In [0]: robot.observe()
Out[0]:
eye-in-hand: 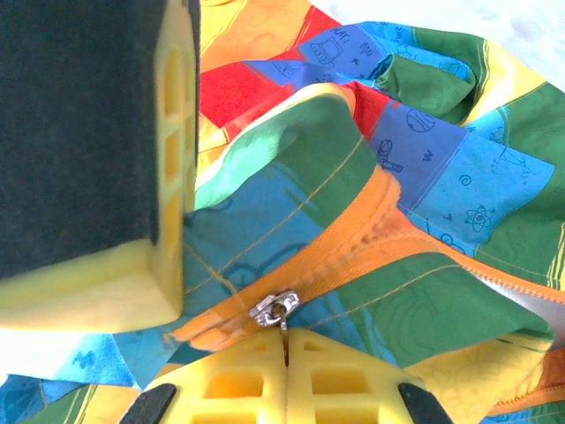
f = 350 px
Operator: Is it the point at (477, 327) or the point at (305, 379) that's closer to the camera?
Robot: point at (305, 379)
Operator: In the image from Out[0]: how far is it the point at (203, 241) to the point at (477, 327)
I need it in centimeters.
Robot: 7.8
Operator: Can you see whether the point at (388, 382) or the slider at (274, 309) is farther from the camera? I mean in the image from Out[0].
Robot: slider at (274, 309)
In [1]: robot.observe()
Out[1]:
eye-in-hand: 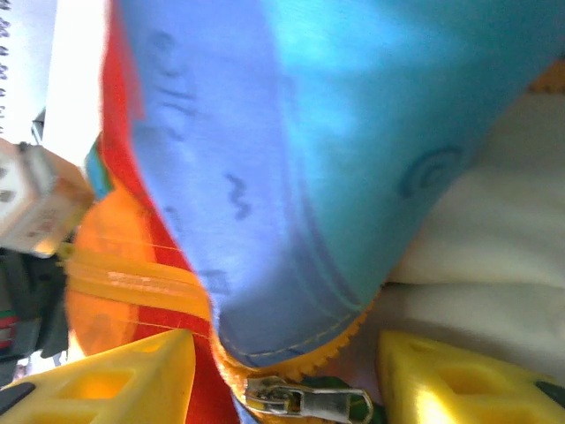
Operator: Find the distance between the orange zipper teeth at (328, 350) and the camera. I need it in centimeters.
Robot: 8.3
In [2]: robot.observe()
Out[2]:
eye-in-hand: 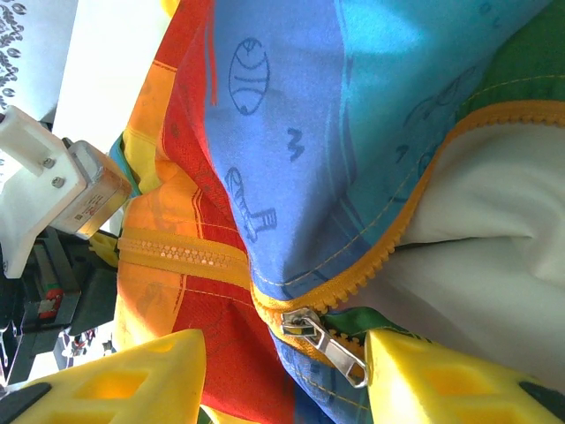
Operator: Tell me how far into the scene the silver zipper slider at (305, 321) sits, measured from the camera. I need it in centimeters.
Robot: 9.4
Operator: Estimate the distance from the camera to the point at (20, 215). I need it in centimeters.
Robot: 17.9
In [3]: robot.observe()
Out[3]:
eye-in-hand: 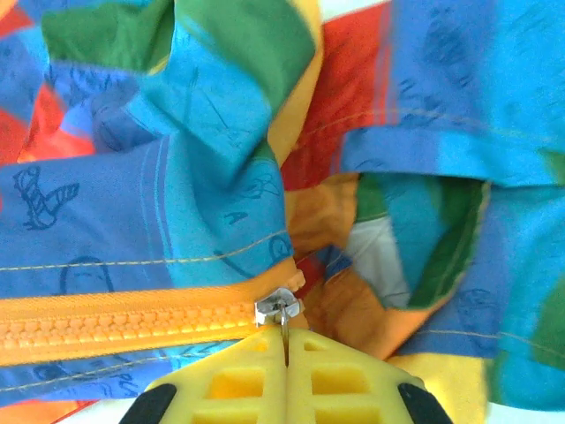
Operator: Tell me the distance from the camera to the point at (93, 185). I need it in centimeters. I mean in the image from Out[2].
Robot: 18.1
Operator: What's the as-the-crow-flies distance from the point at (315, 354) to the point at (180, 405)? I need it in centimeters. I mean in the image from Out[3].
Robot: 3.0
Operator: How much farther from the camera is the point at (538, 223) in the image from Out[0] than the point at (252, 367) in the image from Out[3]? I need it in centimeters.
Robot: 16.1
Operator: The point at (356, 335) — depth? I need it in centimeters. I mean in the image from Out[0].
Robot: 9.0
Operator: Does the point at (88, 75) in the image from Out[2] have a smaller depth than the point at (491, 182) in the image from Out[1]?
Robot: No
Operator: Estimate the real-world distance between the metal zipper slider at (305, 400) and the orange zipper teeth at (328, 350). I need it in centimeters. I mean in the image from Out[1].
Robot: 1.2
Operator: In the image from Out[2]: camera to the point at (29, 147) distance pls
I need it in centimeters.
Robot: 18.3
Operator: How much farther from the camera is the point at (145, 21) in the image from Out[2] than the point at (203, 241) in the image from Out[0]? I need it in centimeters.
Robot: 23.8
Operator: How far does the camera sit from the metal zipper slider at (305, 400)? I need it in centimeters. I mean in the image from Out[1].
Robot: 7.8
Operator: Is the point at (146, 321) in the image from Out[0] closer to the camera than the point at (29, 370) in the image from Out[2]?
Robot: Yes
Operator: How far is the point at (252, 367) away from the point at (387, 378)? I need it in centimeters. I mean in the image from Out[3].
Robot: 2.7
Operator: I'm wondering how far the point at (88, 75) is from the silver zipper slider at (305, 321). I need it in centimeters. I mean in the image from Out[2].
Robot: 43.6
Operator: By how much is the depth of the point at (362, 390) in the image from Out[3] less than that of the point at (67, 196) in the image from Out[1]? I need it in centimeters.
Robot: 9.6
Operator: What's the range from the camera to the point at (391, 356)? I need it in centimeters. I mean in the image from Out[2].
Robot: 7.4
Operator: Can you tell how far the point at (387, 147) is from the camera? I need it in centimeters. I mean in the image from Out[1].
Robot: 6.1
